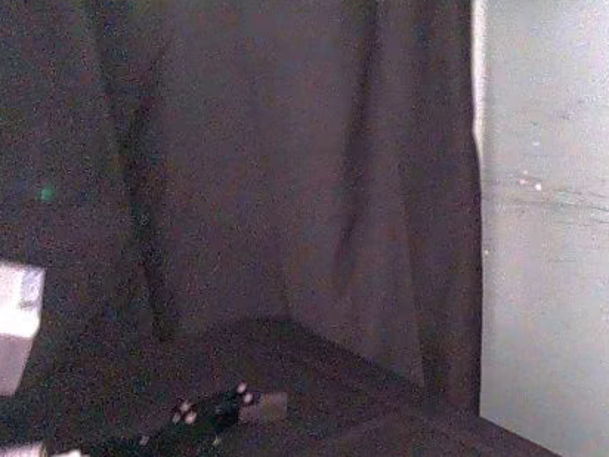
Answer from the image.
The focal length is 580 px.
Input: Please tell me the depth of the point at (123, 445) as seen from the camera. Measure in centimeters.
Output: About 35.8 centimeters from the camera.
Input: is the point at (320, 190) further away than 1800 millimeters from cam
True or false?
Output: false
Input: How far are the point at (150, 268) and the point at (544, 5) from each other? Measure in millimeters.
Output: Close to 611 millimeters.
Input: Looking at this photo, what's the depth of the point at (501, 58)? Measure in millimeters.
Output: 804 millimeters.
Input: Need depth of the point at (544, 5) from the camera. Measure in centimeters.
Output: Depth: 73.8 centimeters.
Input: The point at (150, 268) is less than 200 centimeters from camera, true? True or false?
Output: true
